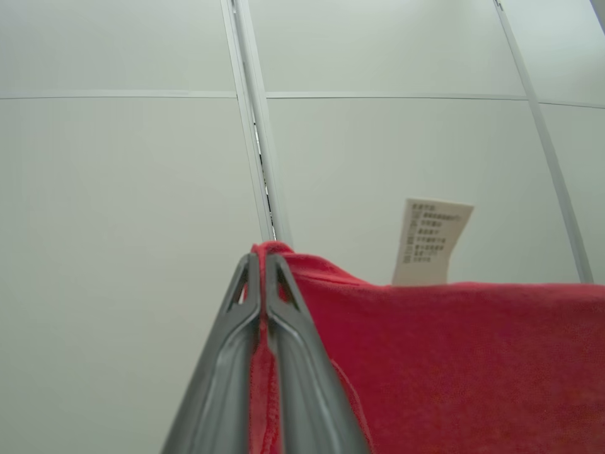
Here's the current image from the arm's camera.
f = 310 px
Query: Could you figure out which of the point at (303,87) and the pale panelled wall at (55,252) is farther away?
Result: The point at (303,87) is further away.
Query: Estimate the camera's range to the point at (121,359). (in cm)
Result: It's roughly 55.8 centimeters from the lens.
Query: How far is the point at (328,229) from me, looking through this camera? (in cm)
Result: Approximately 80.5 centimeters.
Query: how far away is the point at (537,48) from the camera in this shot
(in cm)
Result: Estimated at 125.9 centimeters.
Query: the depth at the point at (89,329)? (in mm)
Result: Estimated at 548 millimeters.
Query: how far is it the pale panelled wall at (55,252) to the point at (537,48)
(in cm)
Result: About 173.0 centimeters.
